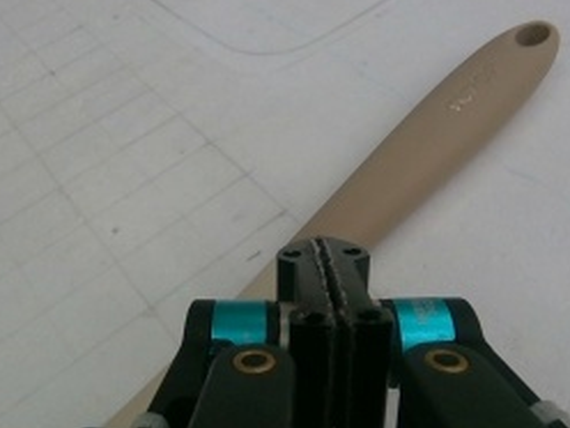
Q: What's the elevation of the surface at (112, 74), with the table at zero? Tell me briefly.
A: Measured up from the table, the surface at (112, 74) is at 0.000 metres.
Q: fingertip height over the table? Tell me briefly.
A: The fingertips are 0.018 metres off the table.
